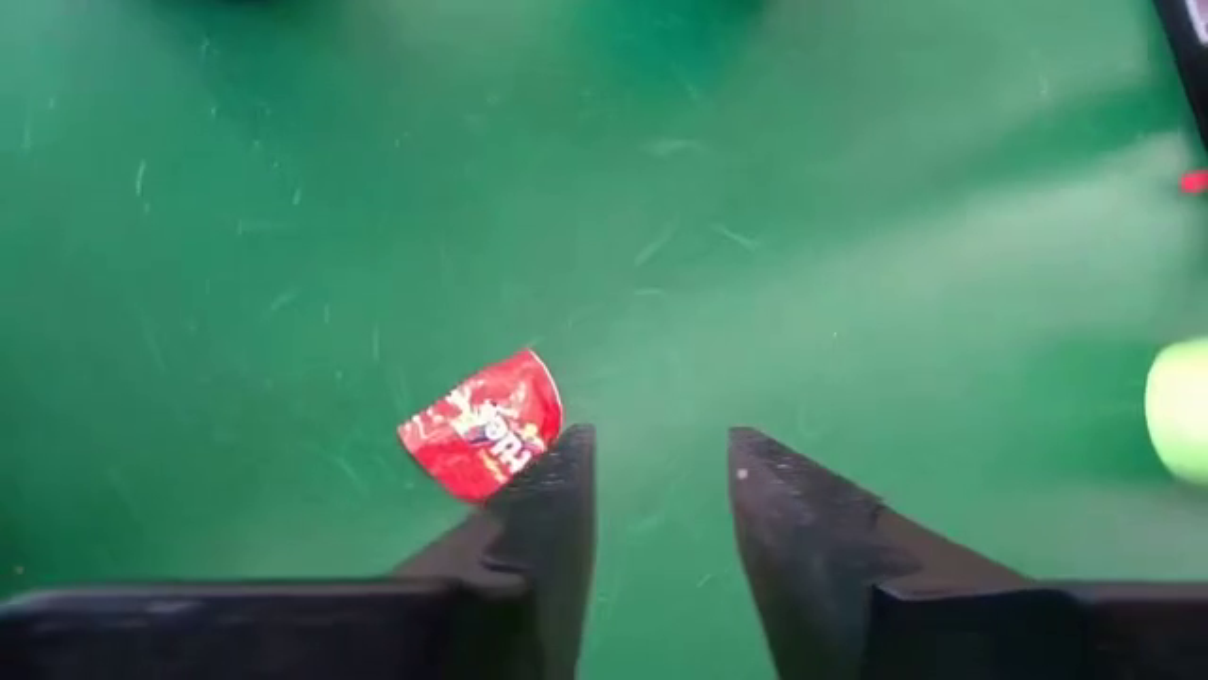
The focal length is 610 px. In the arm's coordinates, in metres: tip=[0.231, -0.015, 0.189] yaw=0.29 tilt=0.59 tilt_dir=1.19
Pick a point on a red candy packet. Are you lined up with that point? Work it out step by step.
Red candy packet: pixel (487, 427)
Where the gripper would land: (473, 426)
Offset right in the picture ≈ 0.007 m
Offset up in the picture ≈ 0.000 m
Picture right, in the arm's axes = (cos(yaw), sin(yaw)) = (cos(0.29), sin(0.29)) = (0.958, 0.286)
Picture up, in the arm's axes = (-sin(yaw), cos(yaw)) = (-0.286, 0.958)
Move = offset right * picture right + offset up * picture up = 0.007 * (0.958, 0.286) + 0.000 * (-0.286, 0.958) = (0.007, 0.002) m
Goal = tip + move = (0.231, -0.015) + (0.007, 0.002) = (0.238, -0.013) m
Distance to move = sqrt(0.007^2 + 0.002^2) = 0.007 m
Lined up (within 0.02 m)? 0.007 < 0.02, so yes
